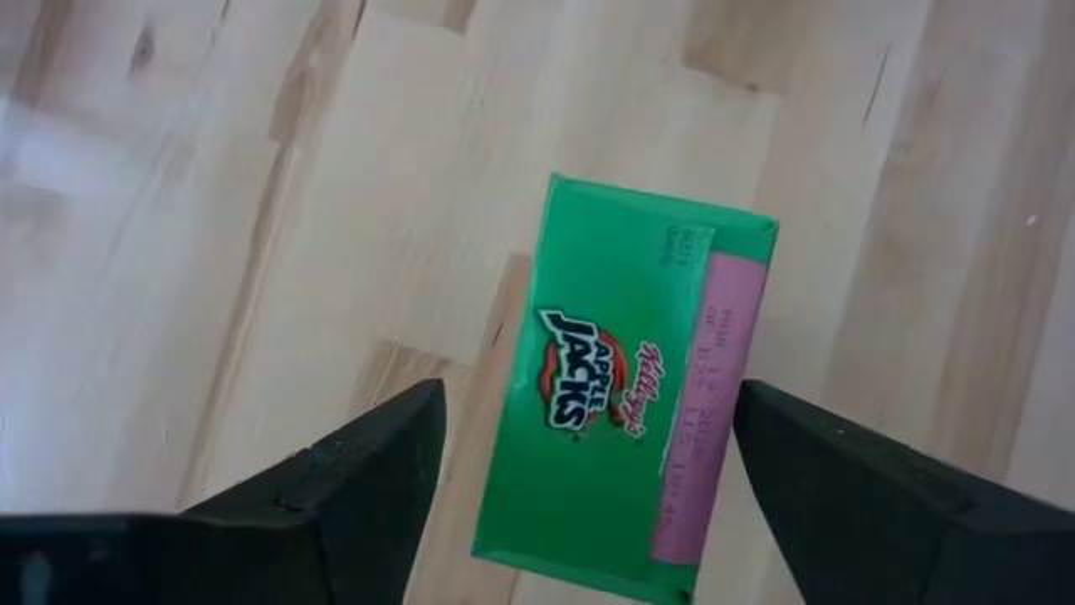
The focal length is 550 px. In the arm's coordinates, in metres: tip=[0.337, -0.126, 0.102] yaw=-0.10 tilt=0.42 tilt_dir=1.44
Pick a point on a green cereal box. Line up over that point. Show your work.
Green cereal box: at (650, 261)
Going straight down, the gripper lands at: (592, 402)
Error right in the image ≈ 0.008 m
Error up in the image ≈ 0.027 m
Image right, in the arm's axes = (cos(yaw), sin(yaw)) = (cos(-0.10), sin(-0.10)) = (0.995, -0.100)
Image up, in the arm's axes = (-sin(yaw), cos(yaw)) = (0.100, 0.995)
Move = error right × image right + error up × image up = 0.008 × (0.995, -0.100) + 0.027 × (0.100, 0.995) = (0.011, 0.026) m
Target = tip + move = (0.337, -0.126) + (0.011, 0.026) = (0.348, -0.100) m
Distance to move = √(0.011² + 0.026²) = 0.028 m
Lined up before the move (within 0.02 m)? 0.028 ≥ 0.02, so no
